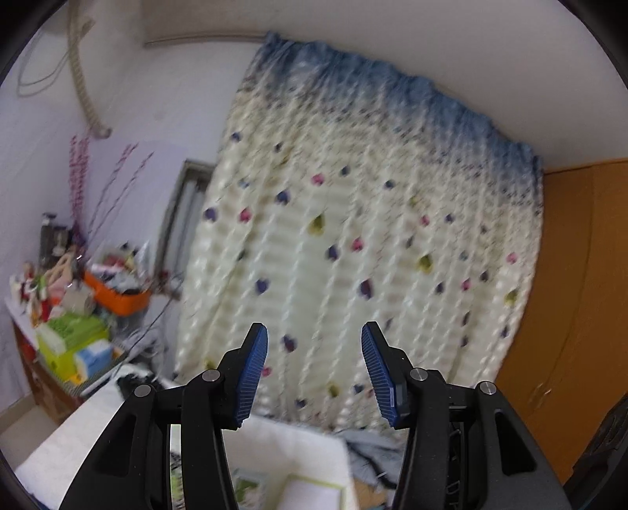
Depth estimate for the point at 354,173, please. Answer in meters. About 0.726 m.
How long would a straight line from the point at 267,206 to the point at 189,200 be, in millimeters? About 423 mm.
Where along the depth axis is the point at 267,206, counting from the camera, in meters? About 0.751 m.
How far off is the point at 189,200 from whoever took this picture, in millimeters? About 911 mm.
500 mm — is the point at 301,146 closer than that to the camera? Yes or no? No.
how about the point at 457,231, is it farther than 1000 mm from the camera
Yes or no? No.
